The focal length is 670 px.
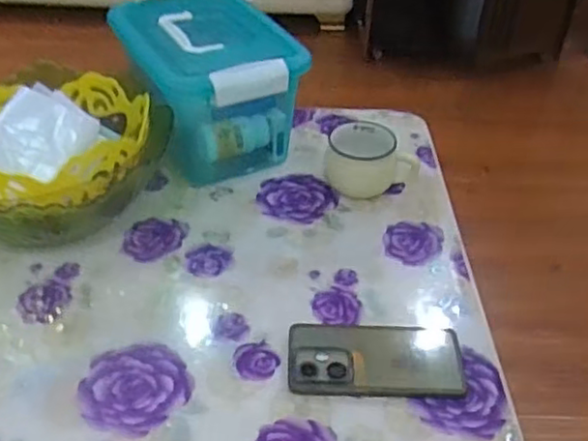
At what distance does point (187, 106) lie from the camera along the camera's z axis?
2.589ft

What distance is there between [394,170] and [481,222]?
0.891 m

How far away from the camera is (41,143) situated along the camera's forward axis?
27.83 inches

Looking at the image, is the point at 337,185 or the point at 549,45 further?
the point at 549,45

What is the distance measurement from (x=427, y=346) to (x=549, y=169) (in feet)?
4.361

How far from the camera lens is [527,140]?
1940mm

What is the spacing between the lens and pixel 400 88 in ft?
7.112

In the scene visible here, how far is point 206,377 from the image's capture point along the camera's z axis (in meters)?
0.607

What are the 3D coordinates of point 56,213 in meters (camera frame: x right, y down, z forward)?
(-0.230, -0.007, 0.646)

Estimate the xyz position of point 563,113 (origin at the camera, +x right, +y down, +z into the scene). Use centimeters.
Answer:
(83.9, -33.3, 207.6)

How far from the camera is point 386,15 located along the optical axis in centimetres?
215.2

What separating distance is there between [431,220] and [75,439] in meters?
0.463

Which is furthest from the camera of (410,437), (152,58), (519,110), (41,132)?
(519,110)

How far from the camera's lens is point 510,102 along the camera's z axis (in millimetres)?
2088

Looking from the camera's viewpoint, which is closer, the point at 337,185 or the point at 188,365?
the point at 188,365

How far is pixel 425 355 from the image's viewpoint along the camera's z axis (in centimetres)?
62.3

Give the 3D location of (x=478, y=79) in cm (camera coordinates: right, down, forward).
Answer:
(57.1, -43.6, 206.3)

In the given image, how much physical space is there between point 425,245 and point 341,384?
0.744 ft

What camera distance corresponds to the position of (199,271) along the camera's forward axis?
718 mm

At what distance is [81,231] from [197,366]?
212 millimetres

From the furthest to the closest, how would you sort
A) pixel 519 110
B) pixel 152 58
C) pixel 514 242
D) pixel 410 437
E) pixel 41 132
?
pixel 519 110 > pixel 514 242 > pixel 152 58 > pixel 41 132 > pixel 410 437

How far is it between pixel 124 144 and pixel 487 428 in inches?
17.70

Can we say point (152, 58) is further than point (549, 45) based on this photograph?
No
